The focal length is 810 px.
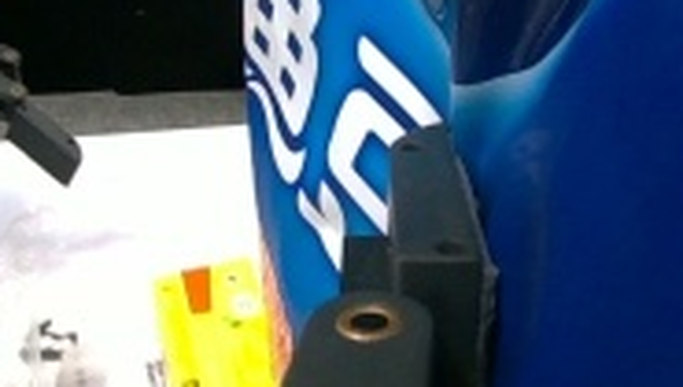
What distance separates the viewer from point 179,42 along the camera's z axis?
1.182m

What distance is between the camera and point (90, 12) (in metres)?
1.137

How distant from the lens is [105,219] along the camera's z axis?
43.1 centimetres

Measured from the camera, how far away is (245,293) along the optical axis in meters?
0.318

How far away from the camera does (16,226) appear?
0.416m

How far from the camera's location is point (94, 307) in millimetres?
393

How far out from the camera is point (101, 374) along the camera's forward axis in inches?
16.03

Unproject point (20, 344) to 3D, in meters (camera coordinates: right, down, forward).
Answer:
(-0.142, 0.066, 0.373)

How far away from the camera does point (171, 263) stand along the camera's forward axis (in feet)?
1.331

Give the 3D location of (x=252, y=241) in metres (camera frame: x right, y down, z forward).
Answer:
(-0.043, 0.023, 0.405)

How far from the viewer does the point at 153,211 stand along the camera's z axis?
437 mm
